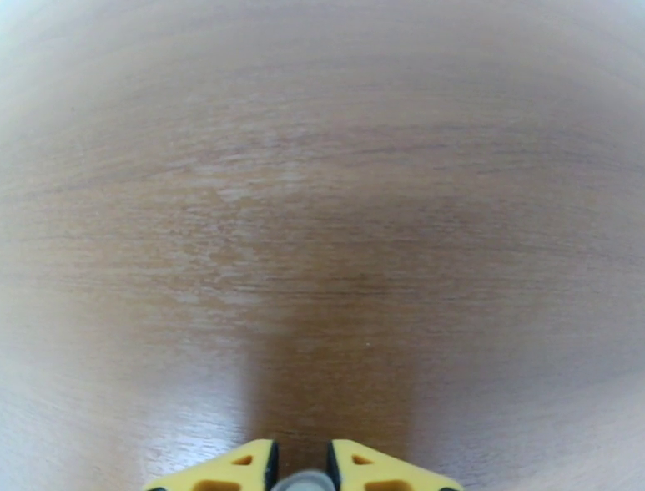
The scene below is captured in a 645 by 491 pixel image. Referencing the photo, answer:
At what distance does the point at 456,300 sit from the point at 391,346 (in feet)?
0.076

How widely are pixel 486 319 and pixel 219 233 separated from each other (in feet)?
0.276

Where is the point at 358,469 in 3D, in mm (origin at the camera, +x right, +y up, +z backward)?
(9, -51, -68)

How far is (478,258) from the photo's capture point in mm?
97

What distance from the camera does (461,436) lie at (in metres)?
0.091

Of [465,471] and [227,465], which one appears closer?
[227,465]

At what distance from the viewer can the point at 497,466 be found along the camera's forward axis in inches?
3.49

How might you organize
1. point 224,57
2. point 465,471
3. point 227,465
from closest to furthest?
1. point 227,465
2. point 465,471
3. point 224,57

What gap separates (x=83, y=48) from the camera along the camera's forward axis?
11.8cm

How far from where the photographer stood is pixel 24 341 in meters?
0.102

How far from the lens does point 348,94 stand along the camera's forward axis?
105 millimetres

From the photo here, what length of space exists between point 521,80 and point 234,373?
14.2cm

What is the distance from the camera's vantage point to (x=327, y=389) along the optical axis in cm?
9.5

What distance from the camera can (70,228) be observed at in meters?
0.106

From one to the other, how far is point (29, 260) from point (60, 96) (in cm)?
7.7

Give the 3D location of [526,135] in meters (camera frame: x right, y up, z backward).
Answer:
(0.070, 0.039, -0.101)

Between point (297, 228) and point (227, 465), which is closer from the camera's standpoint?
point (227, 465)

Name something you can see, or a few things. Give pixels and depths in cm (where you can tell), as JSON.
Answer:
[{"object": "small pale cap", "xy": [304, 487]}, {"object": "brown wooden table", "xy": [319, 201], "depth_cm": 10.2}]
